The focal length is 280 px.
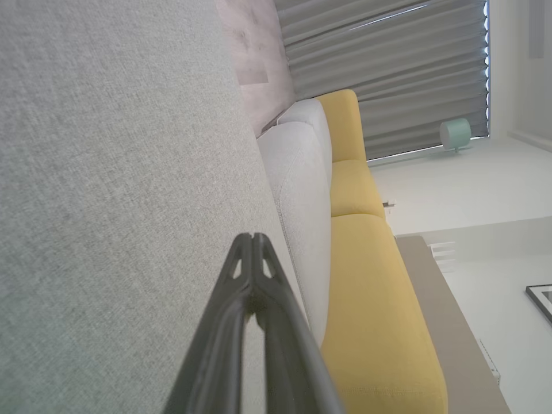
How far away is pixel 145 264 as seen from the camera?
0.515ft

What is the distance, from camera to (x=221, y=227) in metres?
0.246

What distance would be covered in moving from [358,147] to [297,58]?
1441mm

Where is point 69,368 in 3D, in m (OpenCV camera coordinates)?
(-0.090, 0.071, 0.109)

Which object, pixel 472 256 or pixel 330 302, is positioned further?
pixel 472 256

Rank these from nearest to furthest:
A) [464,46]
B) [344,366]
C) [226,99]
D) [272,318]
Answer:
[272,318] → [226,99] → [344,366] → [464,46]

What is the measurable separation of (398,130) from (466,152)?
2.516 ft

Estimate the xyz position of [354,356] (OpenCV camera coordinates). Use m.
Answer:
(0.239, 0.458, 0.854)

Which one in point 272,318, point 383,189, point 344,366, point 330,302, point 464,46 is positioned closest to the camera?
point 272,318

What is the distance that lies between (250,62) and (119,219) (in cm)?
192.3

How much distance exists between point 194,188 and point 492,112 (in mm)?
4164

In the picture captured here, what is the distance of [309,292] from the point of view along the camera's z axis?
73.4 cm

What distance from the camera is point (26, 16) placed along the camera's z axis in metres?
0.114

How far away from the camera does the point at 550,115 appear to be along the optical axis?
2.820 metres

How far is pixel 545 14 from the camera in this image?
8.788ft

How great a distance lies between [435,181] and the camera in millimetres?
2687

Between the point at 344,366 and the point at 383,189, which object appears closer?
the point at 344,366

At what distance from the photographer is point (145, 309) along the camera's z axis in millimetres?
151

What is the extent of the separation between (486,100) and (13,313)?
425.7cm

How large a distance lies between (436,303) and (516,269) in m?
0.860

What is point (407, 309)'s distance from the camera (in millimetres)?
1011

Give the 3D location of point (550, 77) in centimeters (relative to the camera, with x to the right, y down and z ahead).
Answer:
(256.5, -120.9, 275.8)
